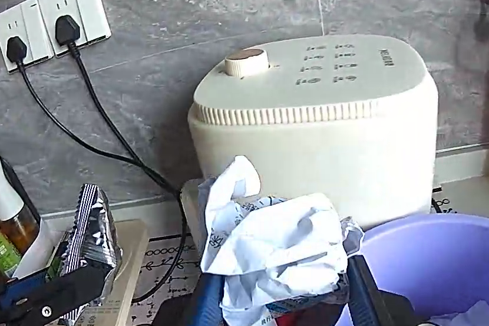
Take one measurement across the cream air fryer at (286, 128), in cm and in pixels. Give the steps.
Actual size ≈ 17.9 cm
Edge pixels: (190, 127), (435, 132)
Apparent size = sqrt((435 - 190)^2 + (132 - 127)^2) = 245 px
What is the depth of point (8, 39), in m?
0.35
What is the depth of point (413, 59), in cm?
27.5
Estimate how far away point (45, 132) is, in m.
0.45
